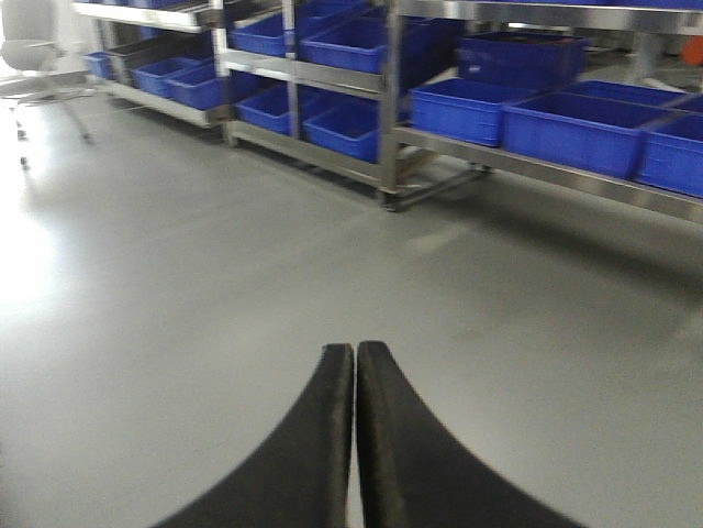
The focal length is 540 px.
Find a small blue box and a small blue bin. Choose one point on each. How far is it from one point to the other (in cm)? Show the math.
Small blue box: at (672, 165), depth ~ 163.5 cm
Small blue bin: at (594, 134), depth ~ 175.6 cm
Offset across the image ~ 21.3 cm
Depth offset = 175.6 - 163.5 = 12.1 cm
Total distance = sqrt(offset across the image**2 + depth offset**2) = sqrt(21.3**2 + 12.1**2) = 24.5 cm
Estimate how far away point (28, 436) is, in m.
1.35
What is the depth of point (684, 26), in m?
1.42
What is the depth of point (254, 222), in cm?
241.7
